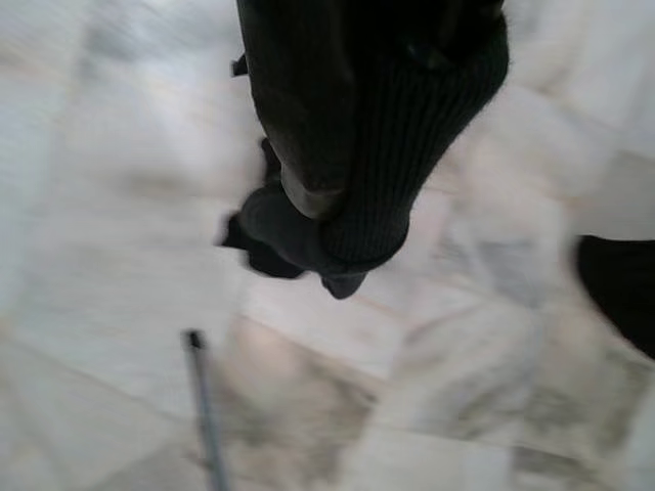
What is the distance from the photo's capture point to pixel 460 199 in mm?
657

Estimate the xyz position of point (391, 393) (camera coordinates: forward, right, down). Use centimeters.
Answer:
(73.9, 11.6, 26.4)

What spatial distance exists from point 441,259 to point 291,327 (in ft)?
0.899

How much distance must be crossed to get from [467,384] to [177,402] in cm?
52.9

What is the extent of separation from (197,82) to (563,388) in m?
0.891

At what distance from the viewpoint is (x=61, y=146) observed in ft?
1.751

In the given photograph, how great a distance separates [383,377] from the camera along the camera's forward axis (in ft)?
2.376

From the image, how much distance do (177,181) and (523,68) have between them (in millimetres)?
545

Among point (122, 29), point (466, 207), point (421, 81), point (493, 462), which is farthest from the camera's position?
point (493, 462)

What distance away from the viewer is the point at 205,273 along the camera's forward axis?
613 millimetres

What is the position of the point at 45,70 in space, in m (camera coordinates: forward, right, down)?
(0.508, -0.357, -0.226)

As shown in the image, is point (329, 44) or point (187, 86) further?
point (187, 86)

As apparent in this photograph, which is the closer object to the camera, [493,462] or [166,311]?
[166,311]

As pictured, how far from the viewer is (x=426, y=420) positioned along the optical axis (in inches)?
30.78

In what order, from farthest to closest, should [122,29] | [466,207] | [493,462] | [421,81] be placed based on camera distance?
[493,462]
[466,207]
[122,29]
[421,81]

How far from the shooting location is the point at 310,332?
66.8cm

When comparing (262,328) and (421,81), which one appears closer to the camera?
(421,81)

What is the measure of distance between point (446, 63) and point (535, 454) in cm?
100.5

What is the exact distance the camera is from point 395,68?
0.297 feet

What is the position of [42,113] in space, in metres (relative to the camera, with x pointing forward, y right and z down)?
(0.519, -0.369, -0.176)

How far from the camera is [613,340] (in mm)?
832

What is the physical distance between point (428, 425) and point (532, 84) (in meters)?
0.633

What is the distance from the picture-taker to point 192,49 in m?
0.531
